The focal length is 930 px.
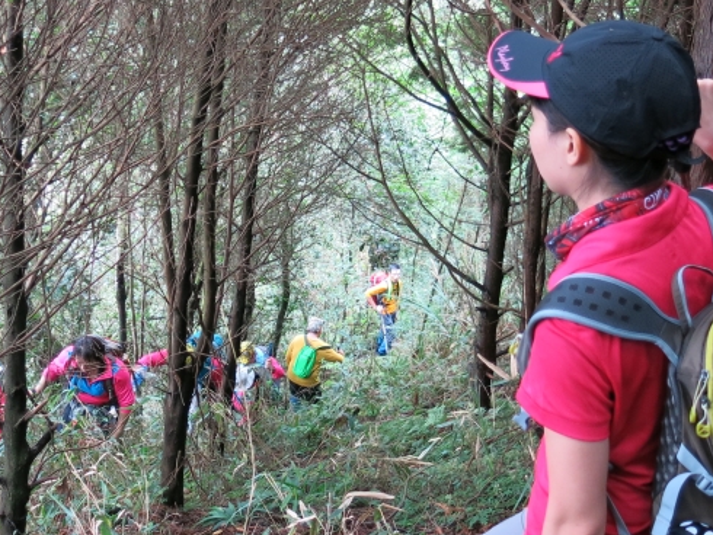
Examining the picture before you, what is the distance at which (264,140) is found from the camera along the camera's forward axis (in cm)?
536

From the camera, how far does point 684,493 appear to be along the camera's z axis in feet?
4.62

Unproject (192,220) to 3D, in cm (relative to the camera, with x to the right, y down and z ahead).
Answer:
(-84, -25, 470)

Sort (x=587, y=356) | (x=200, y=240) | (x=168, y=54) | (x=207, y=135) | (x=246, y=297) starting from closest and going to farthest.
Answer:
(x=587, y=356)
(x=168, y=54)
(x=207, y=135)
(x=200, y=240)
(x=246, y=297)

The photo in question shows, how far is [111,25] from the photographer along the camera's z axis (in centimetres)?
358

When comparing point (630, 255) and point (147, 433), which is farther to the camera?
point (147, 433)

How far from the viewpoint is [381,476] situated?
16.0 ft

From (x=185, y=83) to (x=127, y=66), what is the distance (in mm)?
838

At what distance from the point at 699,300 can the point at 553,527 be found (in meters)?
0.41

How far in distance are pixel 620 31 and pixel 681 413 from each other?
1.94 ft

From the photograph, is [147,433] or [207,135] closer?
[207,135]

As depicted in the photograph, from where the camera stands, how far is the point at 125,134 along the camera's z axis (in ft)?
10.7

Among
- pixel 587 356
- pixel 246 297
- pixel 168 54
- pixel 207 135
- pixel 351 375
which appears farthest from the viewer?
pixel 351 375

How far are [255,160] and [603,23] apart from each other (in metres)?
4.14

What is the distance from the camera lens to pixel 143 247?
20.5ft

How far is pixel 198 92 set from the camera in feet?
14.1

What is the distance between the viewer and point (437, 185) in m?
15.9

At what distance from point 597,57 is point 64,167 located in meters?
2.14

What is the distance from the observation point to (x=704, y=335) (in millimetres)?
1380

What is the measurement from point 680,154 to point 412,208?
456 inches

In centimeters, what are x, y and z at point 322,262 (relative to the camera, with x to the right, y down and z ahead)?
(-48, -9, 1267)

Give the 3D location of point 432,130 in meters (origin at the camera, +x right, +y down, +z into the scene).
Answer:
(1.08, -1.98, 13.22)
